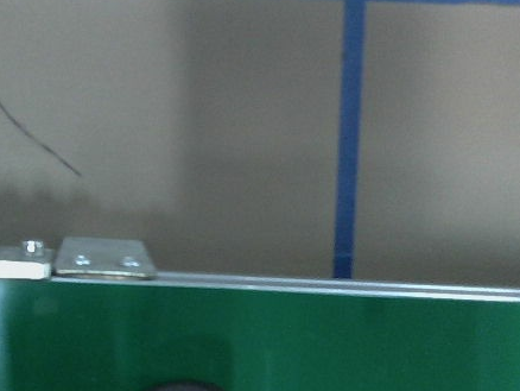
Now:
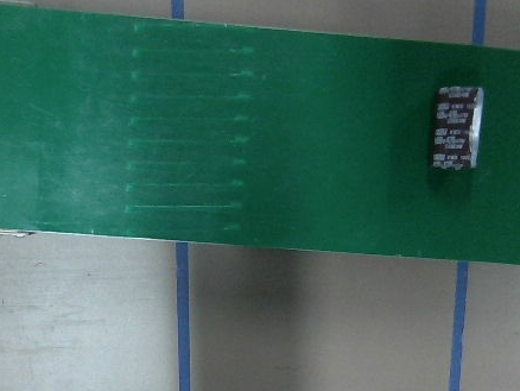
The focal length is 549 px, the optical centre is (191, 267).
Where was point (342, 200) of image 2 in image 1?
out of view
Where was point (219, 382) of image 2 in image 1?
out of view
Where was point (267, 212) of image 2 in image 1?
out of view
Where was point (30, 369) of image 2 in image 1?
out of view
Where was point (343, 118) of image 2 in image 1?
out of view
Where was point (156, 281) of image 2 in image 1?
out of view
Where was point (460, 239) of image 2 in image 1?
out of view
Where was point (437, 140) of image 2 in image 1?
out of view
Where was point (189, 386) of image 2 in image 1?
out of view
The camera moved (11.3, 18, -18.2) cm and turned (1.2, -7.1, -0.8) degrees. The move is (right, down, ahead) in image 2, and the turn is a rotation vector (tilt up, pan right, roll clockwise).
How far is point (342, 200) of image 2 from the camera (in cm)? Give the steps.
Same point in image 1: out of view, so can't triangulate
Estimated depth ≈ 38.8 cm
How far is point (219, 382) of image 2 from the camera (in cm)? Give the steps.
Same point in image 1: out of view, so can't triangulate
Estimated depth ≈ 48.1 cm
